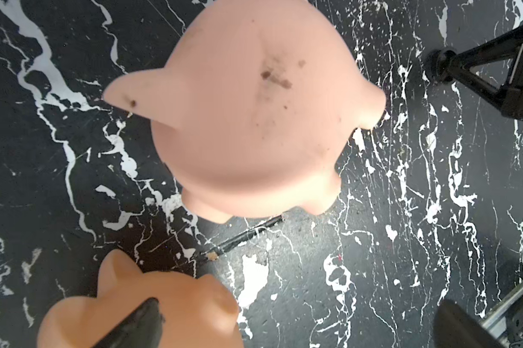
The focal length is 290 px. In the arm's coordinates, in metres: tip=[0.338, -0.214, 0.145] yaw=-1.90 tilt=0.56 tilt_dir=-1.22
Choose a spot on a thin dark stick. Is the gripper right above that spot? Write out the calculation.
Thin dark stick: at (241, 235)
Where the gripper would land: (221, 206)
Gap right in the image ≈ 0.013 m
Gap up in the image ≈ -0.024 m
Image right, in the arm's axes = (cos(yaw), sin(yaw)) = (cos(-1.90), sin(-1.90)) = (-0.323, -0.946)
Image up, in the arm's axes = (-sin(yaw), cos(yaw)) = (0.946, -0.323)
Move = gap right × image right + gap up × image up = 0.013 × (-0.323, -0.946) + (-0.024) × (0.946, -0.323) = (-0.027, -0.005) m
Target = tip + move = (0.338, -0.214) + (-0.027, -0.005) = (0.311, -0.219) m
Length of the move = √((-0.027)² + (-0.005)²) = 0.027 m
Lined up (within 0.02 m)? 0.027 ≥ 0.02, so no
